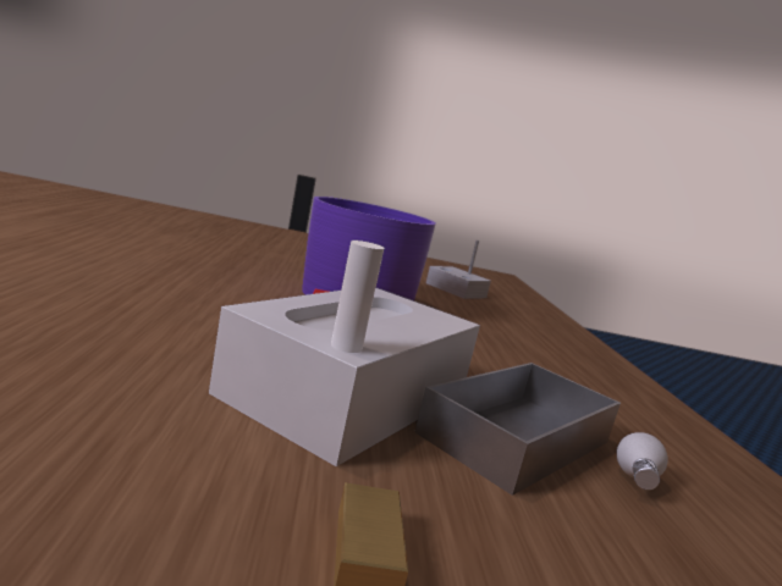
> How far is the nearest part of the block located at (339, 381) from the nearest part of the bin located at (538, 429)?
8 mm
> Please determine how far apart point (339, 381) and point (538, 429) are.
174 mm
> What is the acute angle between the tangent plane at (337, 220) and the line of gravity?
1 degree
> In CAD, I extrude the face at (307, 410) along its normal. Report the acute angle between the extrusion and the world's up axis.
90 degrees
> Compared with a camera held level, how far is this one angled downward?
13 degrees
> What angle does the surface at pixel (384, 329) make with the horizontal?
0 degrees
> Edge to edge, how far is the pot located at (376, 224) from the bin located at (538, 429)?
190 mm
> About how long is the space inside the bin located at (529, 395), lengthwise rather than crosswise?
127 mm
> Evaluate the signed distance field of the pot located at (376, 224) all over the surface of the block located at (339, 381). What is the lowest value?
103 mm
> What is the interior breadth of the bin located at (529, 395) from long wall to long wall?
69 mm
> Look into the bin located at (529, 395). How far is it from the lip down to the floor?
29 mm
